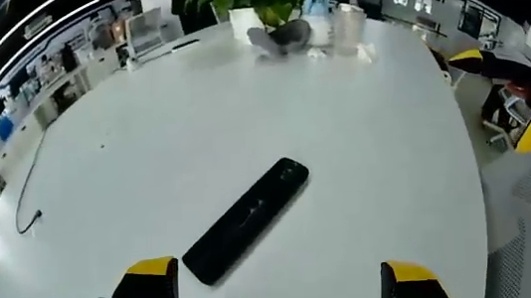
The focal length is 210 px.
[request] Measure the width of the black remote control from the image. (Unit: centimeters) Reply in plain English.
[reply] It measures about 4.0 centimetres.
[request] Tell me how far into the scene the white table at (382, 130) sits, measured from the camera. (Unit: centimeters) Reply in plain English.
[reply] About 28.2 centimetres.
